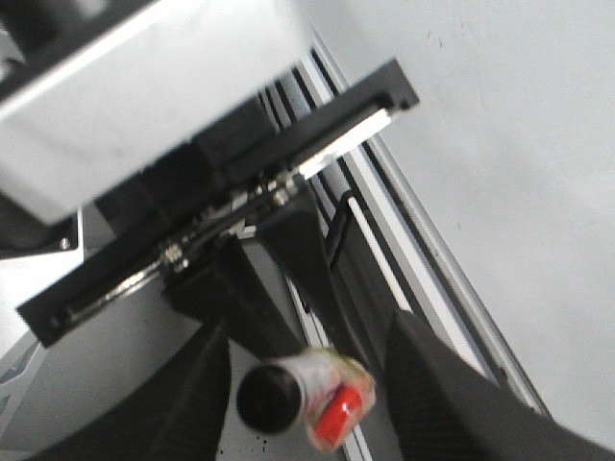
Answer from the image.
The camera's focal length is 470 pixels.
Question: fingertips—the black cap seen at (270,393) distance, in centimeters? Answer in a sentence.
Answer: The black cap seen at (270,393) lies roughly 1.6 centimeters from the fingertips.

